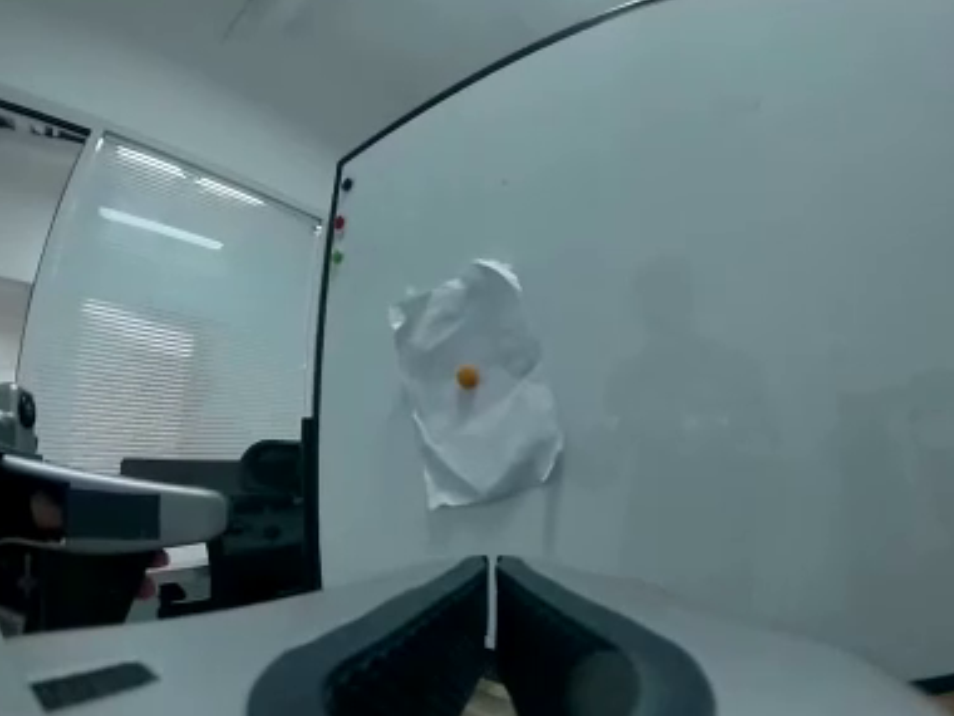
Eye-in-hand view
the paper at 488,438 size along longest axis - 28.9 centimeters
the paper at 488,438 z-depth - 45.0 centimeters
